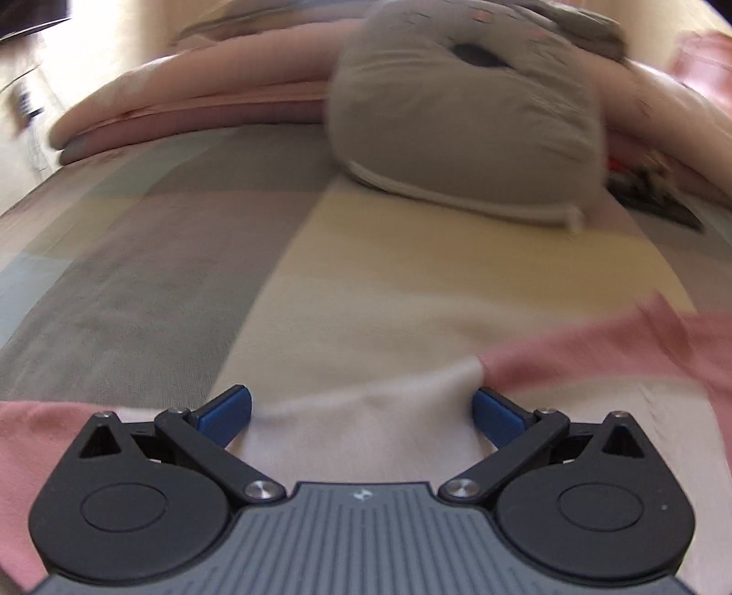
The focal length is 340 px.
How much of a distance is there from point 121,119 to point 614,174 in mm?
934

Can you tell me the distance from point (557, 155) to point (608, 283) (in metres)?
0.115

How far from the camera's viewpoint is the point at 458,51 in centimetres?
28.8

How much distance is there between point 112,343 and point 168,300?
0.049 metres

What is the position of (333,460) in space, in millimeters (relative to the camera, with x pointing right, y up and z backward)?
(-12, -61, -128)

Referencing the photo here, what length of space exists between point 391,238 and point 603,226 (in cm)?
21.9

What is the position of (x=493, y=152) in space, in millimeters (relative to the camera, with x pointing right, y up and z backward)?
(108, 128, -244)

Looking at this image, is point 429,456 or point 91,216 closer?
point 429,456

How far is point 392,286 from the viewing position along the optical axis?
202 mm

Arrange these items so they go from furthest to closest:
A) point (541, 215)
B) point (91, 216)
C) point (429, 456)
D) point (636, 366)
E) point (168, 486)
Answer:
1. point (91, 216)
2. point (541, 215)
3. point (636, 366)
4. point (429, 456)
5. point (168, 486)

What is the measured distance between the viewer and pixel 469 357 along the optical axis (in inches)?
6.44

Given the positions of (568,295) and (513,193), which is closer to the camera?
(568,295)

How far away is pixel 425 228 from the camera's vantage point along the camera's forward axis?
249mm

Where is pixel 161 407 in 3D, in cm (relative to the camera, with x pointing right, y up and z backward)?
(-10.0, -4.9, -14.3)

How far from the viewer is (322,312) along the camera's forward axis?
18.8 cm

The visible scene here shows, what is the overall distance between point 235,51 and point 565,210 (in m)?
0.544

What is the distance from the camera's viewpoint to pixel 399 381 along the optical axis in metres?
0.155

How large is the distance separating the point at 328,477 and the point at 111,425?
3.29 inches

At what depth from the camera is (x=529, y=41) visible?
0.855 ft

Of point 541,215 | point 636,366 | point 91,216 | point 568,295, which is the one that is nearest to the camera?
point 636,366

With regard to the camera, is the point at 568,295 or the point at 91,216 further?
the point at 91,216

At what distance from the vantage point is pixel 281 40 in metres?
0.404

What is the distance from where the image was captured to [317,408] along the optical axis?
14.6cm
